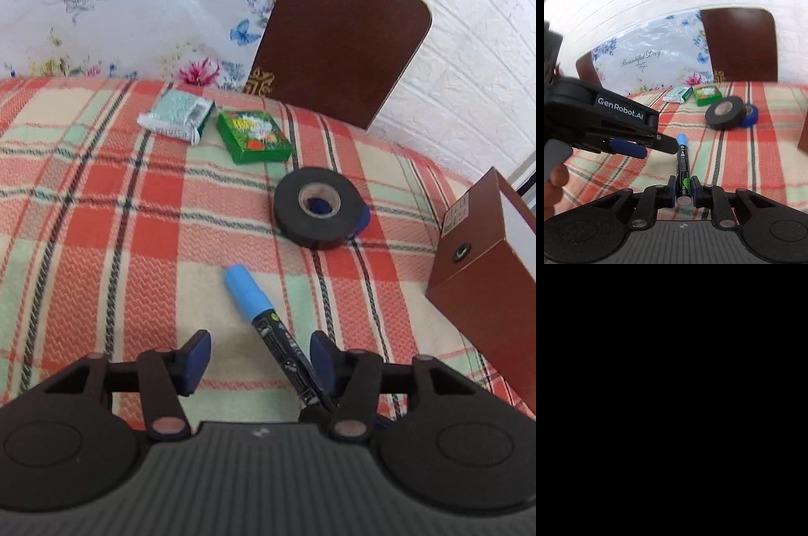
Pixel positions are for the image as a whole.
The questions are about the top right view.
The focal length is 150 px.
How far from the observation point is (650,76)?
0.48 m

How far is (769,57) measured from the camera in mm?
318

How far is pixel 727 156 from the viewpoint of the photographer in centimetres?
19.2

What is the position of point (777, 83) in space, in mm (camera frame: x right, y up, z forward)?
(267, 136, 323)

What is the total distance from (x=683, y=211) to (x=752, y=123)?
17.8cm

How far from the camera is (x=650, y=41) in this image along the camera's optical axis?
408mm

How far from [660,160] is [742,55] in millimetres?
351

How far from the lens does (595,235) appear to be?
1.64 inches

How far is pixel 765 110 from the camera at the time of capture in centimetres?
25.0

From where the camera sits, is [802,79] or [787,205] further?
[802,79]

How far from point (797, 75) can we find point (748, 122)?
1.008 feet

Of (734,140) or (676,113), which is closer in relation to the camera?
(734,140)

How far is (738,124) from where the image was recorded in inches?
9.22

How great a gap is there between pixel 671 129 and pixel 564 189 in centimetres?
23.9

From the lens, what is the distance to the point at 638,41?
418 mm

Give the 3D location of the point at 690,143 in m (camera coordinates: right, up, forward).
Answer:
(0.023, -0.018, 0.232)

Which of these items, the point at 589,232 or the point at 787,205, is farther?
the point at 787,205
